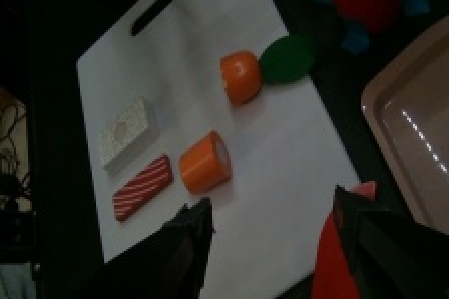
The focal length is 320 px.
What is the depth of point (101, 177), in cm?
40.0
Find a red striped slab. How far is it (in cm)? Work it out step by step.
Pixel: (141, 187)
Edges: (114, 210), (169, 166)
Apparent size = √((169 − 114)² + (210 − 166)²) = 70 px
Real size ≈ 7.6 cm
Depth = focal length × real size / apparent size = 320 × 7.6 / 70 = 34.7 cm
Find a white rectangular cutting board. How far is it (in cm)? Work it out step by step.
Pixel: (191, 35)
Edges: (95, 190), (311, 85)
Apparent size = √((311 − 95)² + (190 − 85)²) = 240 px
Real size ≈ 28.5 cm
Depth = focal length × real size / apparent size = 320 × 28.5 / 240 = 38.0 cm
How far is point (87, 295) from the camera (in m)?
0.075
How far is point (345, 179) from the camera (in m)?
0.282
